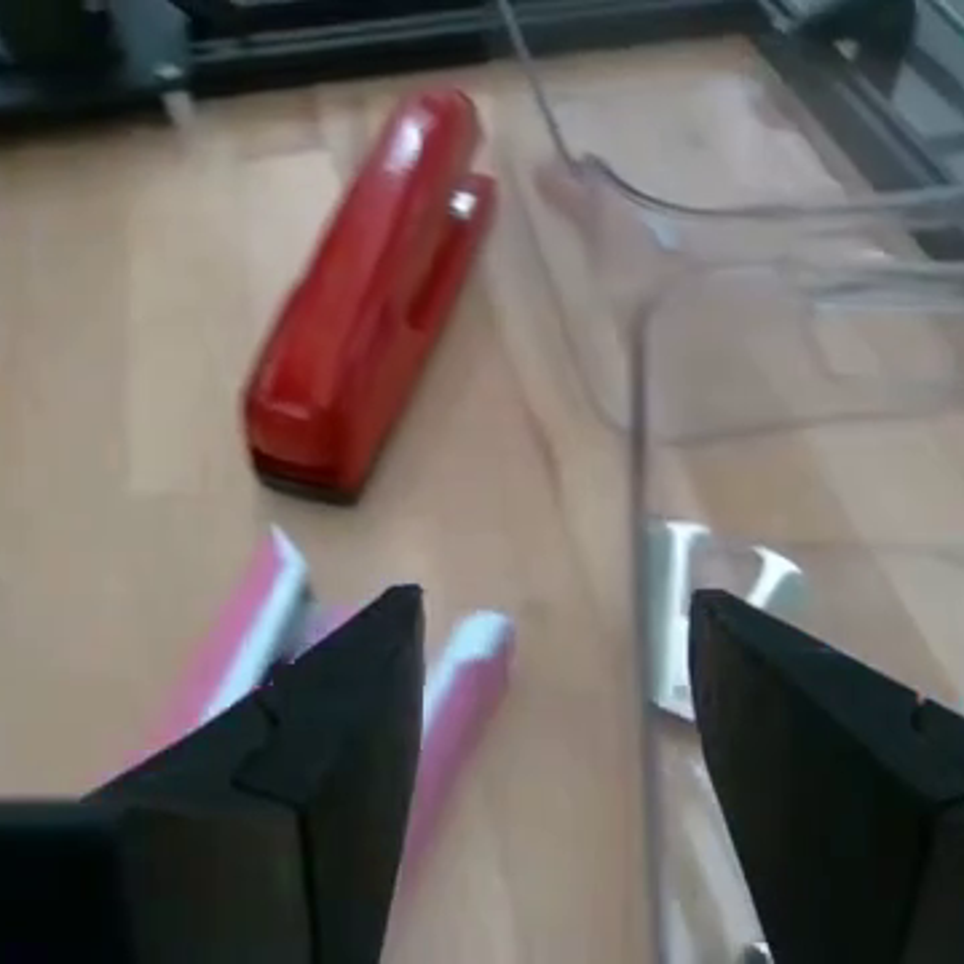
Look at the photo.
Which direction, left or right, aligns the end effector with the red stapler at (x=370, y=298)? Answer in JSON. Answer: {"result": "left"}
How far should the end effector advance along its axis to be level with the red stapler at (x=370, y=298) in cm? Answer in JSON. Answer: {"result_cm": 19.0}
